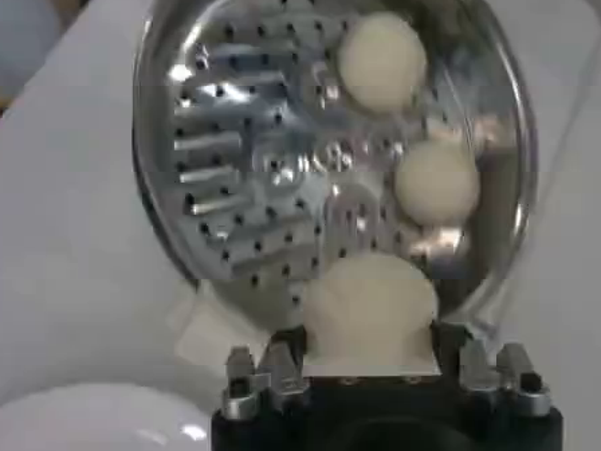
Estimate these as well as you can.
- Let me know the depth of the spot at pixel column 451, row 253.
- approximately 0.356 meters
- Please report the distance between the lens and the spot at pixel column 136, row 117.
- approximately 0.294 meters
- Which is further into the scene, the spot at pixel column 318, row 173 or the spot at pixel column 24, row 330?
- the spot at pixel column 24, row 330
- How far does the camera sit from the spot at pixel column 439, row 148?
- approximately 0.352 meters
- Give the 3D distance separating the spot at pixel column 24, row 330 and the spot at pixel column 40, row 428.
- approximately 0.085 meters
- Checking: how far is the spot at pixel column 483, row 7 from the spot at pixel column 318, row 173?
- approximately 0.183 meters
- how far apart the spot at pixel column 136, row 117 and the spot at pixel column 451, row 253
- approximately 0.257 meters
